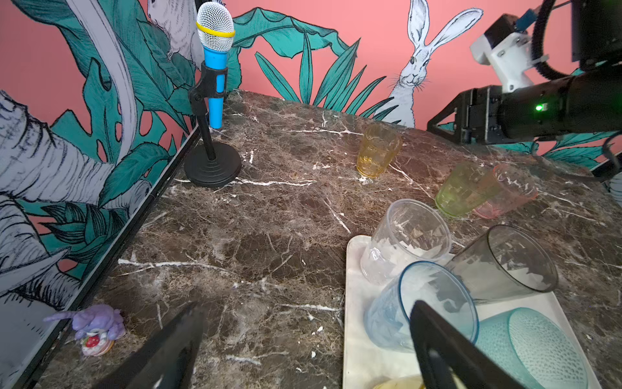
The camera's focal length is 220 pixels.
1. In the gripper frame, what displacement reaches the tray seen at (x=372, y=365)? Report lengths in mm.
Right by 97 mm; down by 255 mm; forward by 106 mm.
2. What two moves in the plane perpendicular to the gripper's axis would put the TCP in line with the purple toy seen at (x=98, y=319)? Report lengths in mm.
Left by 236 mm; down by 153 mm.
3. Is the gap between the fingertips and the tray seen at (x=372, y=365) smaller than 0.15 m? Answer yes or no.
No.
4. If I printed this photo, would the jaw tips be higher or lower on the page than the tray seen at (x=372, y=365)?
Higher.
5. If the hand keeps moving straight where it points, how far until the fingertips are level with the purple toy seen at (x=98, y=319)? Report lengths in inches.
Roughly 4.1 in.
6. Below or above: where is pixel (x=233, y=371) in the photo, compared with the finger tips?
Below.
